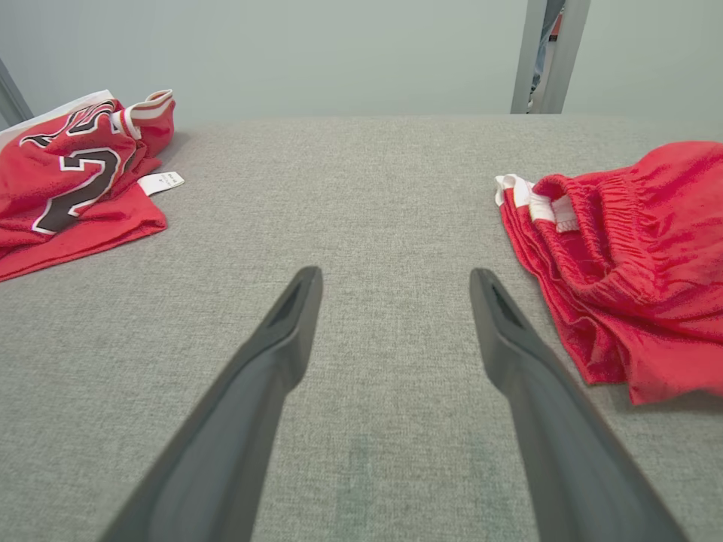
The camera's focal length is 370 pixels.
> For this image, is the camera closer to the surface at x=421, y=420 or not, when compared with the surface at x=191, y=147? Yes or no?
yes
> what depth is the surface at x=522, y=104 at
0.655 m
> I'd like to know the distance between the surface at x=421, y=420 and the surface at x=228, y=67.
0.711 m
